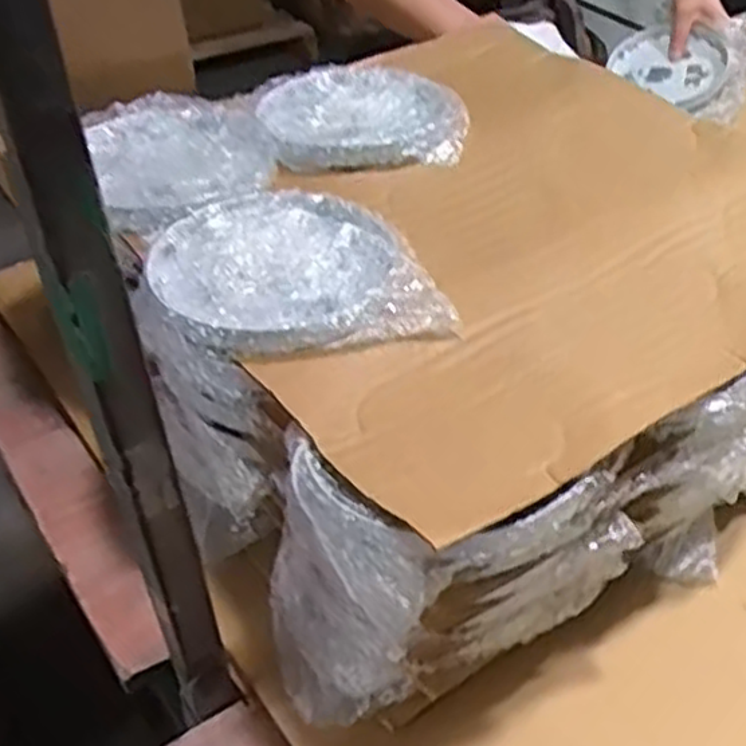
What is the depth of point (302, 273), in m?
0.502
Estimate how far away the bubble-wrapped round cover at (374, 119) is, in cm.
64.7
